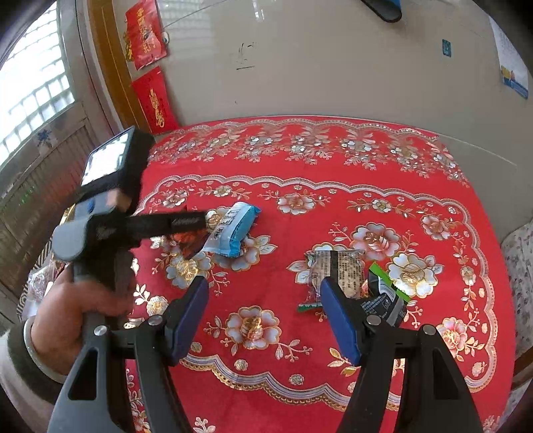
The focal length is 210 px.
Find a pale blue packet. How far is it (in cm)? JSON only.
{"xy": [232, 229], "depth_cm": 22.2}
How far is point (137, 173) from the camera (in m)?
0.133
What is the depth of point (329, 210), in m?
0.252
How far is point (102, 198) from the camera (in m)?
0.115
